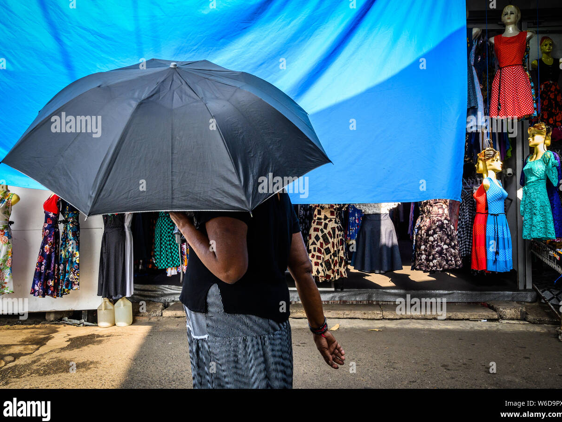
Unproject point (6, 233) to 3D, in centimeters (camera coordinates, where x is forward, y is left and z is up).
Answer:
(543, 335, -27)

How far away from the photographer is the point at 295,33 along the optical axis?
2.33 meters

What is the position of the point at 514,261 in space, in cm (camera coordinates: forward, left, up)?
(629, -331, -72)

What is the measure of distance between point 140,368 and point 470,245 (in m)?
4.62

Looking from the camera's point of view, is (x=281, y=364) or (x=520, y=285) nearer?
(x=281, y=364)

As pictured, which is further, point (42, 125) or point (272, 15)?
point (272, 15)

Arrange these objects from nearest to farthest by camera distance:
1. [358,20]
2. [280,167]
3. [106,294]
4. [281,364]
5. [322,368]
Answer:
[280,167], [281,364], [358,20], [322,368], [106,294]

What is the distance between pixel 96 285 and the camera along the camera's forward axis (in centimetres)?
592

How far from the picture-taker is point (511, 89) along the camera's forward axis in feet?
17.8

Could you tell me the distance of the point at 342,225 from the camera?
6040 millimetres

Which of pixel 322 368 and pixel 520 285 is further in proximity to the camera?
pixel 520 285

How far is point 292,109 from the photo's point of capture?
1789 millimetres

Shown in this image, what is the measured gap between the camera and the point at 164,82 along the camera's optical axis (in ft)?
5.07

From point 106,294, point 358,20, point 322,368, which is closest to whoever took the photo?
point 358,20

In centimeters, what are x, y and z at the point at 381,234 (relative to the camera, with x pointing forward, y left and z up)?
(605, -137, -32)

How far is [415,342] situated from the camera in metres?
5.14

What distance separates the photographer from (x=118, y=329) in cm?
571

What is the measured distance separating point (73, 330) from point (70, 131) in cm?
500

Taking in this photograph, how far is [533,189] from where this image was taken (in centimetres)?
553

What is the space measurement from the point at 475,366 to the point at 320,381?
161 centimetres

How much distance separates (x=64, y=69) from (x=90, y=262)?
13.5ft

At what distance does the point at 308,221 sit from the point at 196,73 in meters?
4.47

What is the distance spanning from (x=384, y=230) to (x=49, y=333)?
4508 mm
